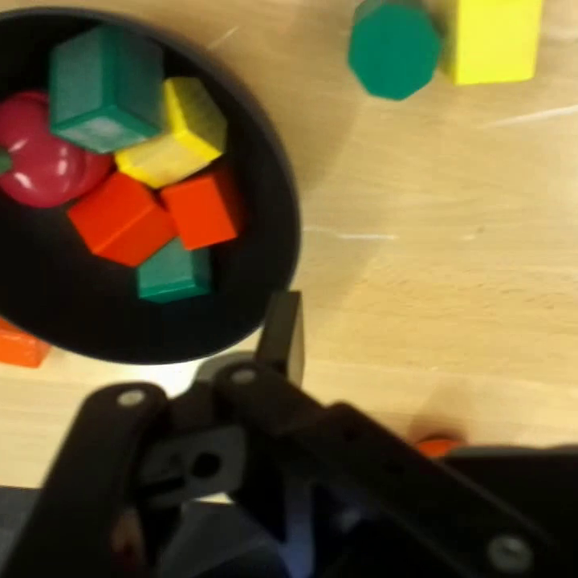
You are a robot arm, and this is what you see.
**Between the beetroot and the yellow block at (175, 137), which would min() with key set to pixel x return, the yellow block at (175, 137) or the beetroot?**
The beetroot

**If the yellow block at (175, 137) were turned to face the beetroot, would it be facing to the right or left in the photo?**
Left

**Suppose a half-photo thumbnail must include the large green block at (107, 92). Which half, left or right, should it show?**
Left

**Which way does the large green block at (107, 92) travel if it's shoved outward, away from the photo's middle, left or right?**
Left

